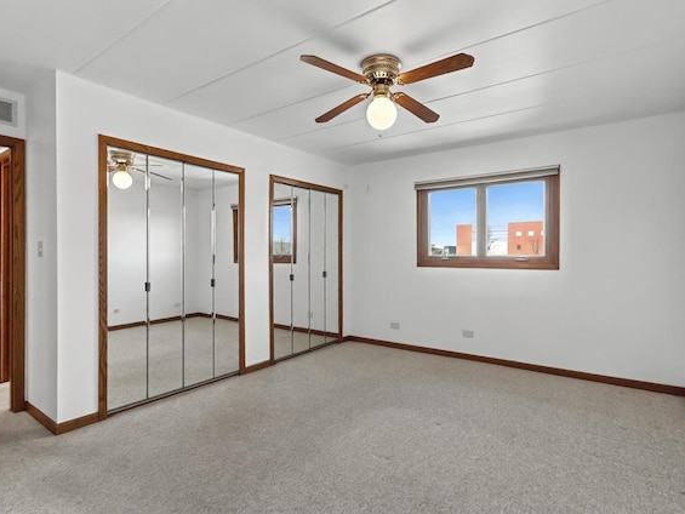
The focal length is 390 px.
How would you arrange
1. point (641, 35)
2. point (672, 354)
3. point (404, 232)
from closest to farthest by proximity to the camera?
point (641, 35)
point (672, 354)
point (404, 232)

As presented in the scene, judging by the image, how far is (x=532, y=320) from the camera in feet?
14.1

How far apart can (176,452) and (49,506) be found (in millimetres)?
675

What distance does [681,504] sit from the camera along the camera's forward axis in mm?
2006

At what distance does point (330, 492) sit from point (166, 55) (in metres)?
2.86

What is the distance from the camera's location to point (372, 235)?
18.4 feet

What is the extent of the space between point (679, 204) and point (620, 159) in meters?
0.65

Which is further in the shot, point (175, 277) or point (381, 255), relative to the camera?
point (381, 255)

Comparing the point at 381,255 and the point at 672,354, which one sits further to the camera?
the point at 381,255

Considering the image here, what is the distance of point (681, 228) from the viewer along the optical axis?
11.5 ft

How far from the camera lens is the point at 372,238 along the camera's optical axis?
5595 mm

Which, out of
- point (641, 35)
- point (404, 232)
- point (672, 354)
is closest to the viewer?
point (641, 35)

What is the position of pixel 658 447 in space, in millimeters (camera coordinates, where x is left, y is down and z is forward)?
(-2118, 1277, 2578)

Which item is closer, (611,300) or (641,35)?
(641,35)

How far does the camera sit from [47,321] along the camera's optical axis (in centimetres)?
300

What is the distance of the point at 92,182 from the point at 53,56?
86 centimetres

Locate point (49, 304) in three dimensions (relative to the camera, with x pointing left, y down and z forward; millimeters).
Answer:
(2161, 354, 2980)

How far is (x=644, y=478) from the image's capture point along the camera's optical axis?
2.24 meters

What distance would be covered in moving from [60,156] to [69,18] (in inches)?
40.7

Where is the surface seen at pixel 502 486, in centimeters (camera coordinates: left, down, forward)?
(-90, 129, 219)

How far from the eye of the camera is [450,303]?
4910 millimetres

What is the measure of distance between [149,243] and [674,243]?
15.5 ft

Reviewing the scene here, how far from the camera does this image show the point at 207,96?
10.8 ft
